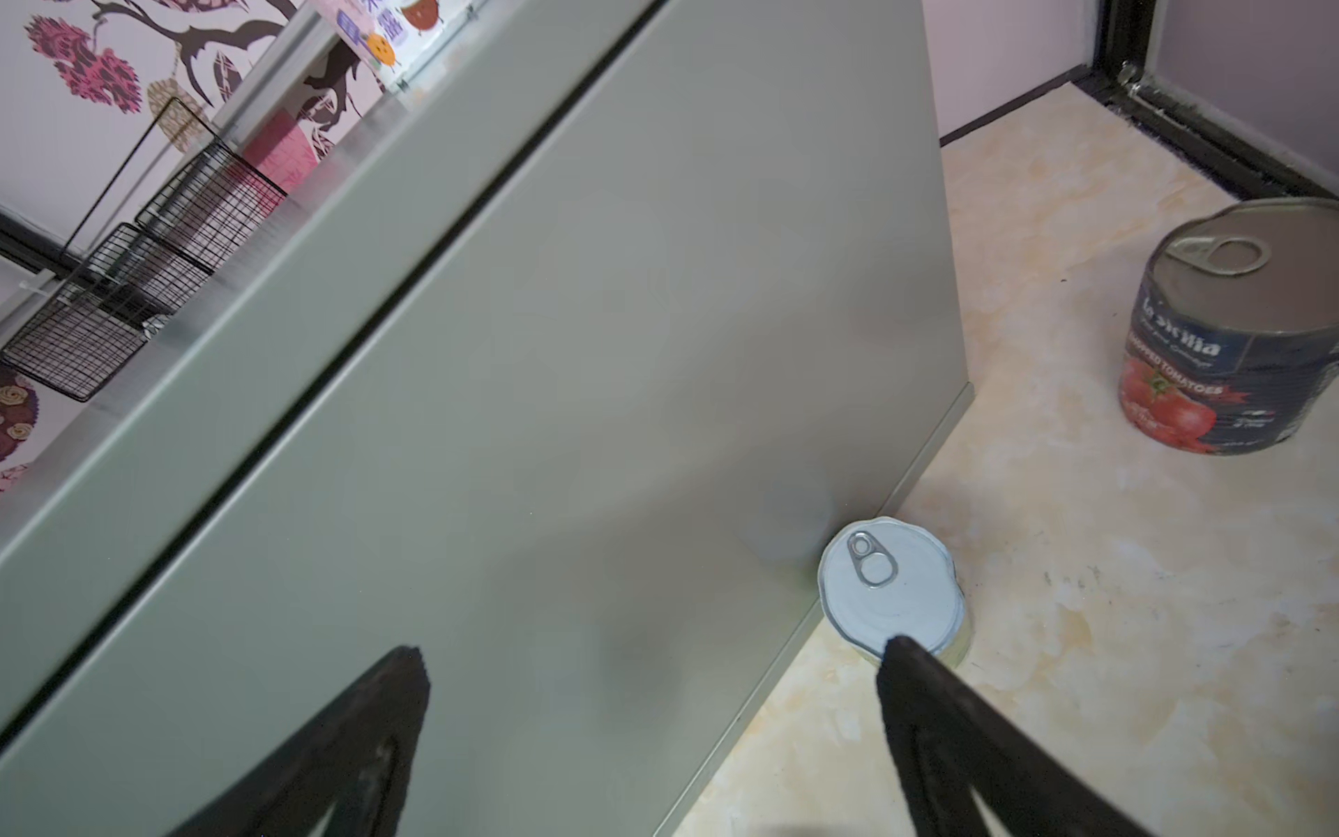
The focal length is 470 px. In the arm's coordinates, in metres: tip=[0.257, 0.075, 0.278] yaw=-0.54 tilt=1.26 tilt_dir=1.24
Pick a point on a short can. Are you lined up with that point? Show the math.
Short can: at (884, 579)
Where the gripper would land if it went straight down: (900, 781)
Offset right in the image ≈ 0.031 m, ignoring height (the point only appears left of the landing spot because of the viewpoint)
Offset up in the image ≈ 0.079 m
Image right, in the arm's axes = (cos(yaw), sin(yaw)) = (cos(-0.54), sin(-0.54)) = (0.858, -0.514)
Image up, in the arm's axes = (-sin(yaw), cos(yaw)) = (0.514, 0.858)
Move = offset right × image right + offset up × image up = 0.031 × (0.858, -0.514) + 0.079 × (0.514, 0.858) = (0.067, 0.052) m
Target = tip + move = (0.257, 0.075) + (0.067, 0.052) = (0.324, 0.127) m
Distance to move = √(0.067² + 0.052²) = 0.085 m
Lined up (within 0.02 m)? 0.085 ≥ 0.02, so no
